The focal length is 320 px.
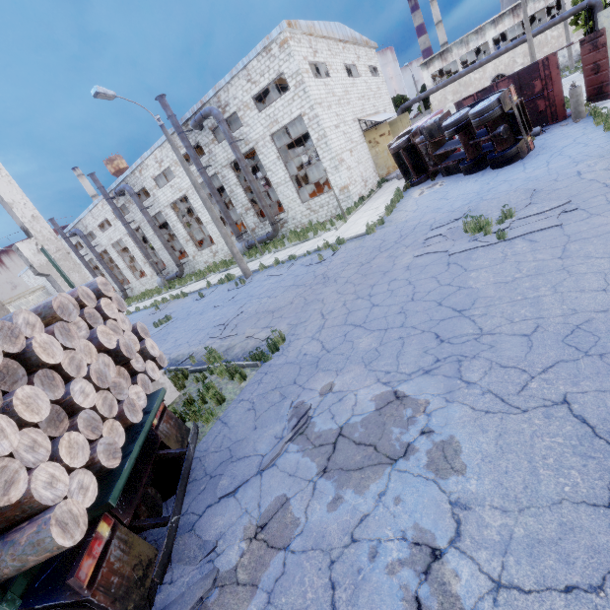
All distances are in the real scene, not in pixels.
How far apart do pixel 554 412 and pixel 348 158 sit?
2213 cm

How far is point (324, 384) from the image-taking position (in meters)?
5.94

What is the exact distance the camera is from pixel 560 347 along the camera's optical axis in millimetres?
4259

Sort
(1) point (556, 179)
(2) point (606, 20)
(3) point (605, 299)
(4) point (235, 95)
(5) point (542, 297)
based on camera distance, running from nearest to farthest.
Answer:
(3) point (605, 299) < (5) point (542, 297) < (1) point (556, 179) < (4) point (235, 95) < (2) point (606, 20)

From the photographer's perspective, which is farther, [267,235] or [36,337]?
[267,235]

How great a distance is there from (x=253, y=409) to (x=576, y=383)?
5.10m

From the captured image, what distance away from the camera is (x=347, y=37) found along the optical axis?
25.4 m

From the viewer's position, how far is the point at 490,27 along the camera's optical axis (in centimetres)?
4291

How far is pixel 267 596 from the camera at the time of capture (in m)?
3.24

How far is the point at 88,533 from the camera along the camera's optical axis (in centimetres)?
332

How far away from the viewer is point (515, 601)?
242cm

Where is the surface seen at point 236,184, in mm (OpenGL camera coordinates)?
(-5603, 9764, -25597)

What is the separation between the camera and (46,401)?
9.24ft

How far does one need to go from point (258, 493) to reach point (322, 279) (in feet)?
26.6

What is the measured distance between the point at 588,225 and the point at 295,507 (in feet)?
25.6

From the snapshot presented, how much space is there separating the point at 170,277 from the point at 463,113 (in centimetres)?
3012

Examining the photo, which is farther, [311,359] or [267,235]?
[267,235]

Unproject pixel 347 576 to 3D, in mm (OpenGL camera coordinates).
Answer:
(414, -2648, -3079)

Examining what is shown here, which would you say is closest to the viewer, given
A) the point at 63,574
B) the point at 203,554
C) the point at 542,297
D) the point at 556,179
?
the point at 63,574

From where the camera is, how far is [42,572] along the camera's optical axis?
2.97 metres

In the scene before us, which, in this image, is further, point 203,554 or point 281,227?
point 281,227

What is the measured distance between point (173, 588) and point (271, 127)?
2388cm

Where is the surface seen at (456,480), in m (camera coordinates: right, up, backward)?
(1.63, -1.88, -3.39)
